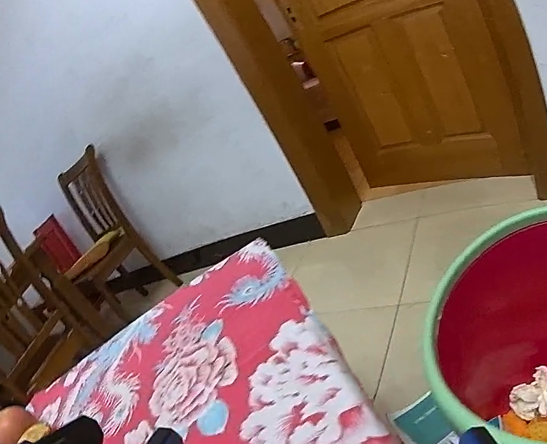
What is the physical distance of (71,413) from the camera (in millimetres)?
432

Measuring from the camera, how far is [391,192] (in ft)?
5.742

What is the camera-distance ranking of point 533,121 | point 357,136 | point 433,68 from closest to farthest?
point 533,121
point 433,68
point 357,136

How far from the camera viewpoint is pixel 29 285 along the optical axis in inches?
47.22

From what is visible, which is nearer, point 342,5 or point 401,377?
point 401,377

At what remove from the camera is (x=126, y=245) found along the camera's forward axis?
190.9 cm

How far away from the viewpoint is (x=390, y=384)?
870 millimetres

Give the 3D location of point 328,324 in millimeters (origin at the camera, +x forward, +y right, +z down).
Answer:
(1187, 172, 319)

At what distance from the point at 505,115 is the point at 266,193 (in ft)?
3.378

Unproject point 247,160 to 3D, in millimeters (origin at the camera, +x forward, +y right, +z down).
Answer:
(1646, -113, -261)

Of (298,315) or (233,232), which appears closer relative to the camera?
(298,315)

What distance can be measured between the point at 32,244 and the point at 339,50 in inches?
56.45

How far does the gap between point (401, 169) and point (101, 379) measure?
1.546 m

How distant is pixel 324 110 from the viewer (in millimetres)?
1870

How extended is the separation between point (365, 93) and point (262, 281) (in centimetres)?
137.6

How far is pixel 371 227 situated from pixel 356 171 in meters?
0.457

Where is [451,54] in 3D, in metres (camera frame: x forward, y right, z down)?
(1.277, 0.623, -0.672)

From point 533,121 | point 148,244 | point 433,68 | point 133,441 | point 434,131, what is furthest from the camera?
point 148,244

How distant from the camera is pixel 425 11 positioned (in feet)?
4.056

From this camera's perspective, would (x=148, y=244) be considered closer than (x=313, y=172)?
No

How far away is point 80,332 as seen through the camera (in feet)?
4.190

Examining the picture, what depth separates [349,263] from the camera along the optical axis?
1.427 meters

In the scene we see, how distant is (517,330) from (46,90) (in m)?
2.236
